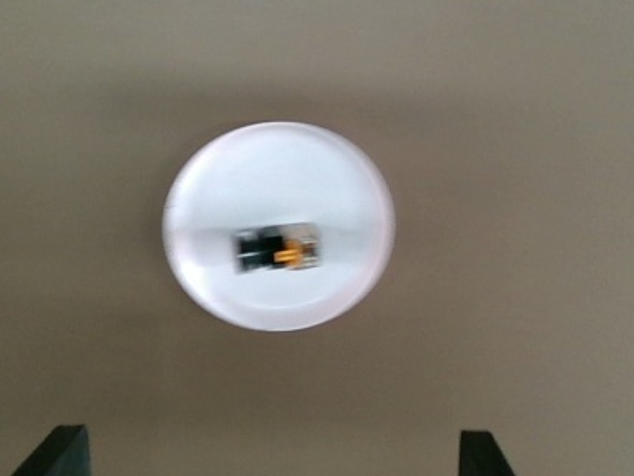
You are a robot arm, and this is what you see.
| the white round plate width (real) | 0.19 m |
